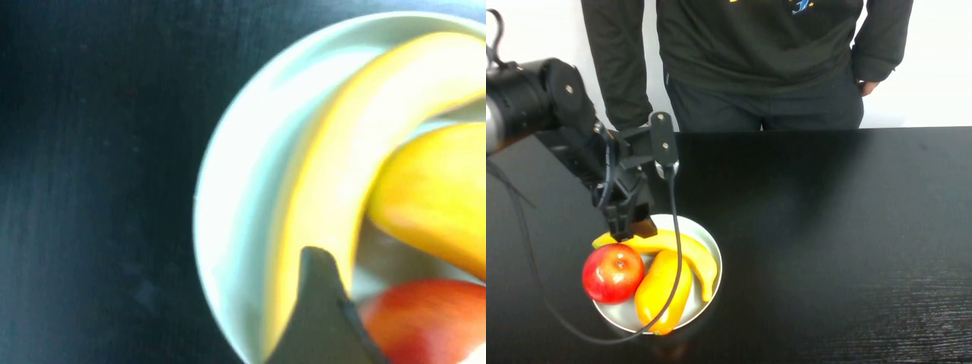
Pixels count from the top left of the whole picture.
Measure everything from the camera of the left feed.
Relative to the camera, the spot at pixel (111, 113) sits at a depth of 22.4 cm.
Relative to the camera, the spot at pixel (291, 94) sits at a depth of 21.6 cm.
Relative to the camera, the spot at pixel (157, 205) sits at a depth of 22.7 cm.
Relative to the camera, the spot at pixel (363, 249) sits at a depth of 23.0 cm.
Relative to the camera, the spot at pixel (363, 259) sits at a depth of 23.1 cm.
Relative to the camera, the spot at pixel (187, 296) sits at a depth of 23.0 cm.
